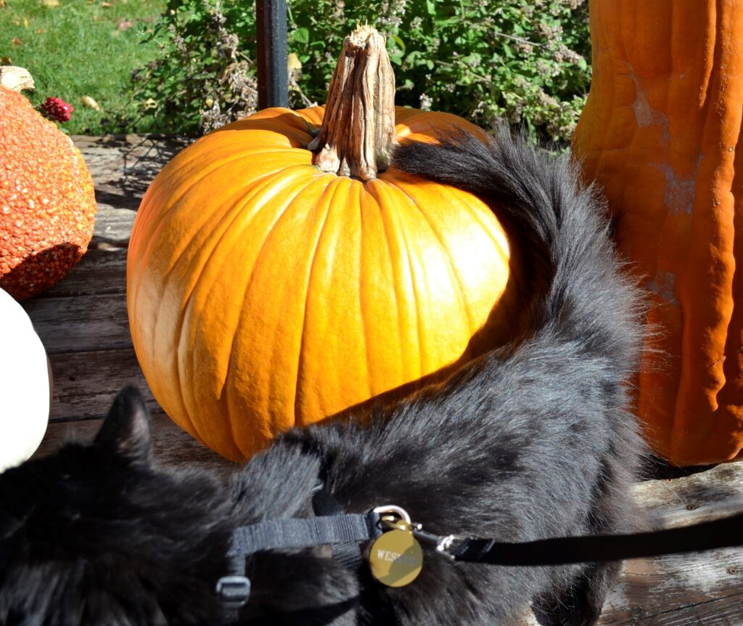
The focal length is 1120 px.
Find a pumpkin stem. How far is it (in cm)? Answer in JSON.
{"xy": [359, 110], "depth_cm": 80.5}
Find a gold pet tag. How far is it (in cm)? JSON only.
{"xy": [396, 558], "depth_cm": 60.8}
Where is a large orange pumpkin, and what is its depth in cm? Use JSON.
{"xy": [305, 277], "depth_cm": 76.6}
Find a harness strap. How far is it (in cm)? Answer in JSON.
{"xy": [305, 532], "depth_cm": 58.8}
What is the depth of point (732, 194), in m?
0.769
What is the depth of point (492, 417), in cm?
67.9
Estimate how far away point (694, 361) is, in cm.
81.0
